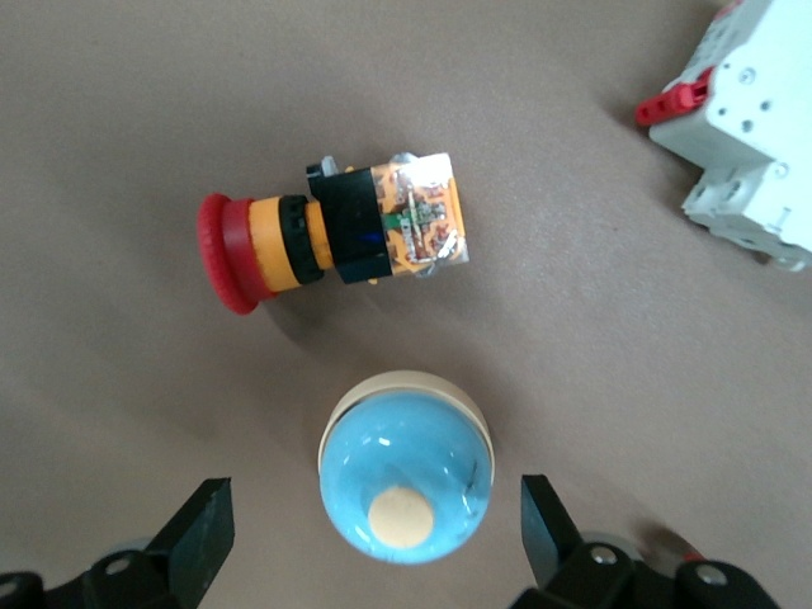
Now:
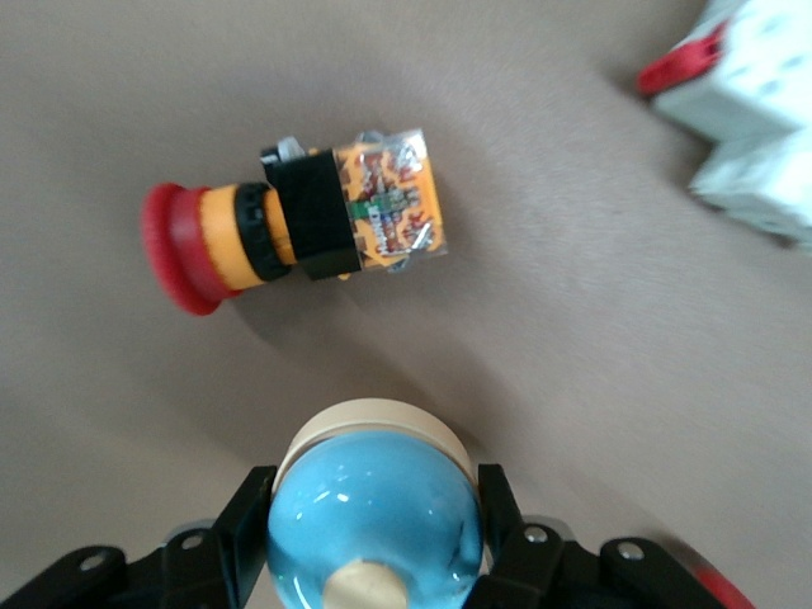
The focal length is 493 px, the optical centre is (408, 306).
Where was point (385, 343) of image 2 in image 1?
[404, 343]
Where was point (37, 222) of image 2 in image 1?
[85, 226]
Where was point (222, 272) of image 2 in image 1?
[266, 274]
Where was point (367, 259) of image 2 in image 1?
[397, 265]
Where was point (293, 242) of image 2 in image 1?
[332, 249]
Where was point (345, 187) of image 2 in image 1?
[380, 201]
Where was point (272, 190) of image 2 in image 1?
[313, 202]
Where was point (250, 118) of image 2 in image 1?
[289, 137]
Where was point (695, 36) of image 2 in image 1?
[685, 79]
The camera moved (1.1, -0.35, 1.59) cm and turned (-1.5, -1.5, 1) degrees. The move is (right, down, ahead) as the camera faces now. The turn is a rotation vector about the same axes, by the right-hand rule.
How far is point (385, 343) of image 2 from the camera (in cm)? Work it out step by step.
In image 1: (404, 343)
Lens distortion: small
Without the rotation = (404, 343) rotated by (1.5, 1.5, -1) degrees = (417, 330)
Disparity in x = 417 − 385 = 32 px
Pixels from centre = 417 − 408 = 9 px
Depth = (focal length × move right − pixels from centre × move ahead) / disparity = (493 × 1.1 − 9 × 1.59) / 32 = (542.3 − 14.31) / 32 = 527.99 / 32 = 16.5 cm
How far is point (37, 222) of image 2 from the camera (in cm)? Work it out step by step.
In image 1: (85, 226)
Lens distortion: small
Without the rotation = (85, 226) rotated by (1.5, 1.5, -1) degrees = (100, 220)
Disparity in x = 100 − 37 = 63 px
Pixels from centre = 100 − 408 = -308 px
Depth = (focal length × move right − pixels from centre × move ahead) / disparity = (493 × 1.1 − (-308) × 1.59) / 63 = (542.3 − (-489.72)) / 63 = 1032.02 / 63 = 16.4 cm
